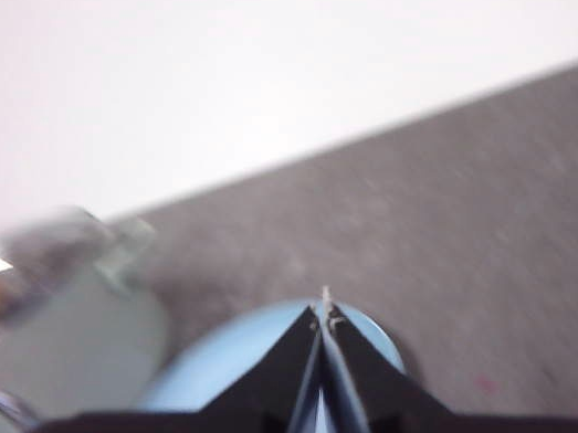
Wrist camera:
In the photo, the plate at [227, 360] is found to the left of the gripper.
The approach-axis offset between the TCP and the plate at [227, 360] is 22.0 cm.
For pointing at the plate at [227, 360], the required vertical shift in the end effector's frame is down.
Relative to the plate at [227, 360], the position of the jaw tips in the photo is higher.
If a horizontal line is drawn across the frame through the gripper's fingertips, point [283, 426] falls below it.
